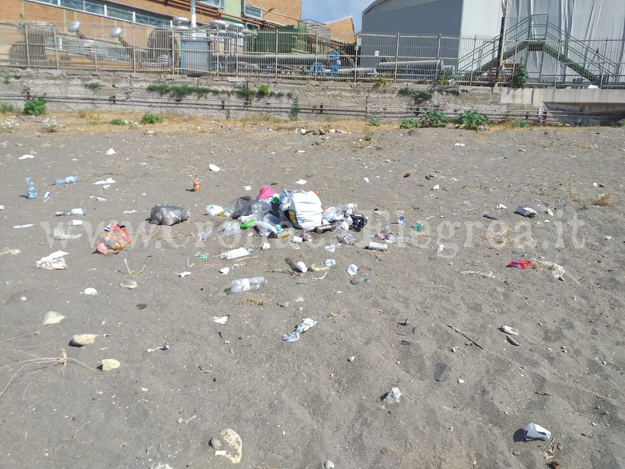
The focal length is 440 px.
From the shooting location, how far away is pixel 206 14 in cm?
2119

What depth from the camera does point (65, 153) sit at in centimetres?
816

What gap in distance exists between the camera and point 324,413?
8.53ft

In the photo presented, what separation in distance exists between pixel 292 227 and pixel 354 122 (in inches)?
270

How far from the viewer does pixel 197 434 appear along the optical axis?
240 centimetres

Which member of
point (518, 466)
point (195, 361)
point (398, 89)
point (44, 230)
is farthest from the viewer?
point (398, 89)

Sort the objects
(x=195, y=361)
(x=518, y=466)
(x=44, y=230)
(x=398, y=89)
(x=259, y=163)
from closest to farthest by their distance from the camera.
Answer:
1. (x=518, y=466)
2. (x=195, y=361)
3. (x=44, y=230)
4. (x=259, y=163)
5. (x=398, y=89)

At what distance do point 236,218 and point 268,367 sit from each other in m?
2.73

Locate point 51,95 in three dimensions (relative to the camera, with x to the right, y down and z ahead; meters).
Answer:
(-7.31, -3.89, 12.28)

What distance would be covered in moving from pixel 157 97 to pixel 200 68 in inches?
57.0

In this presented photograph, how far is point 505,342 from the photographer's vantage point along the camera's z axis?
326 centimetres

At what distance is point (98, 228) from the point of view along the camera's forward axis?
508 centimetres

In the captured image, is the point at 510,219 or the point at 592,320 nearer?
the point at 592,320

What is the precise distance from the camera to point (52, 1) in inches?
655

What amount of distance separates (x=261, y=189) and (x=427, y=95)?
6.93 meters

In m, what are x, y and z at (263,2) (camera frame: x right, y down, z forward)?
(-2.63, -12.56, 23.75)

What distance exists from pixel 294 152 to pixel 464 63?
6.49 metres

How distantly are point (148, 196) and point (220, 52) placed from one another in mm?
7683

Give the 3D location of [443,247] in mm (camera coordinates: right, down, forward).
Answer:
(1400, 143, 4668)

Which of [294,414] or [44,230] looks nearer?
[294,414]

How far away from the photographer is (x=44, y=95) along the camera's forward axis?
12234 millimetres

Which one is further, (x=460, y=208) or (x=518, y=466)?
(x=460, y=208)

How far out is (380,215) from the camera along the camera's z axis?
18.1 feet
